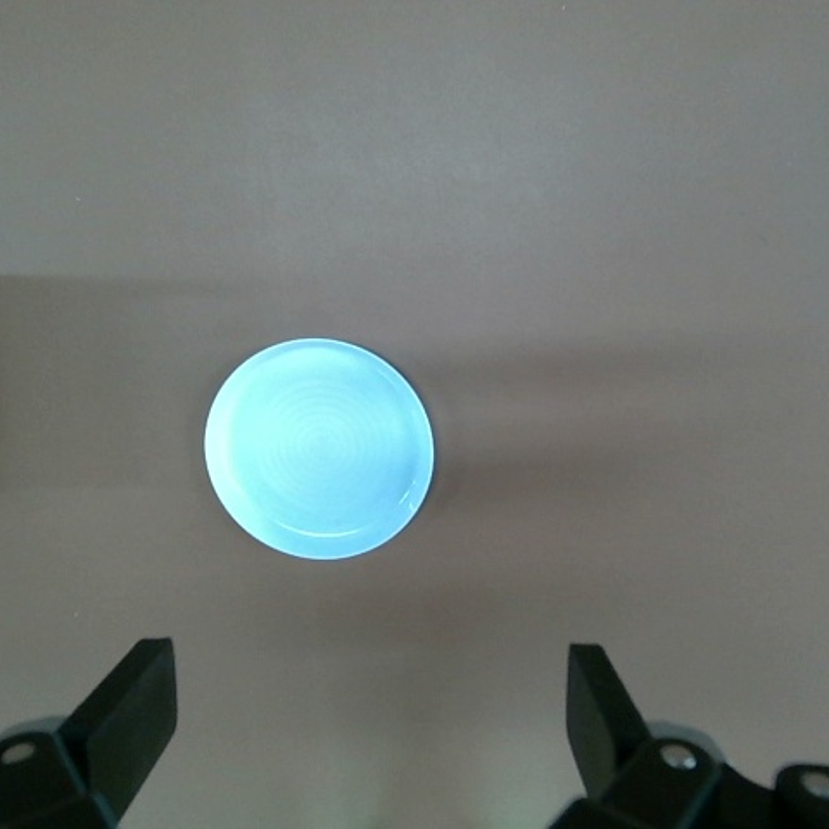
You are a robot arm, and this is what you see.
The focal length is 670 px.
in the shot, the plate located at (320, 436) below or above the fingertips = above
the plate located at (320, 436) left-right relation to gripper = left
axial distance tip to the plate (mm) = 393
